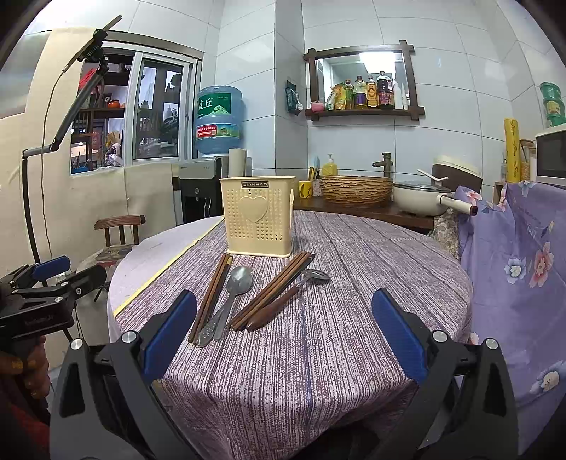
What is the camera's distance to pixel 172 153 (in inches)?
44.82

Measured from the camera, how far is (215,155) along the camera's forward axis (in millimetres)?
1056

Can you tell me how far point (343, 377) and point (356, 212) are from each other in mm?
807

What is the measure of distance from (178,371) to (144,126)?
1.287 m

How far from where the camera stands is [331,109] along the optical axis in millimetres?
1183

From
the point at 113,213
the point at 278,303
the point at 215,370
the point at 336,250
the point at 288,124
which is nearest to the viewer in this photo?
the point at 215,370

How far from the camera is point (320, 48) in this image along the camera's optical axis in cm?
116.2

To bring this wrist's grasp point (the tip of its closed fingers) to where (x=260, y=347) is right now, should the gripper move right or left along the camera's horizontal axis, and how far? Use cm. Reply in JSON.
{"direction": "left", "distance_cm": 2.4}

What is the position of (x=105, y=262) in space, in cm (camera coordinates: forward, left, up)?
(58.6, 64.7, -12.4)

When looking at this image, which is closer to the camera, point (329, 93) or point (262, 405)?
point (262, 405)

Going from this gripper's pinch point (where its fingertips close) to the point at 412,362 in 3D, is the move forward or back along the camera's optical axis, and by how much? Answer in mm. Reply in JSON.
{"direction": "back", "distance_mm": 66}

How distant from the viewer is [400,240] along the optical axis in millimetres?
515

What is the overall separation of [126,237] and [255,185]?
838mm

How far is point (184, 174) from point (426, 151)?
4.606 ft

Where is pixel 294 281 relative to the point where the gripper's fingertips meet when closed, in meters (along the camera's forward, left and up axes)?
(0.204, -0.016, -0.047)

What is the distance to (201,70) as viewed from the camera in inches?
43.26

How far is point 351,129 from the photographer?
1.238 m

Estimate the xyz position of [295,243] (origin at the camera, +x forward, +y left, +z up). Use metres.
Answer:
(0.506, -0.028, -0.035)

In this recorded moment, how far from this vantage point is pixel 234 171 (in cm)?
100.3

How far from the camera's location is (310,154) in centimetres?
142.5

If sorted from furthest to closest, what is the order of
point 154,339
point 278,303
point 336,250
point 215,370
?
point 336,250 → point 278,303 → point 215,370 → point 154,339

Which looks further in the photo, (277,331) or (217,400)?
(277,331)

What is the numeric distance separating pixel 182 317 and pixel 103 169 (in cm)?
111.9

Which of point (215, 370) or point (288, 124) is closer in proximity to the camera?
point (215, 370)

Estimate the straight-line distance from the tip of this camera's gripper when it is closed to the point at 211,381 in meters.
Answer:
0.117

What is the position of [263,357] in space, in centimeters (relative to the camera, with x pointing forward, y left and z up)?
(18.2, 2.0, -12.3)

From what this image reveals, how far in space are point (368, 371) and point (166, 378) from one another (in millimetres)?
188
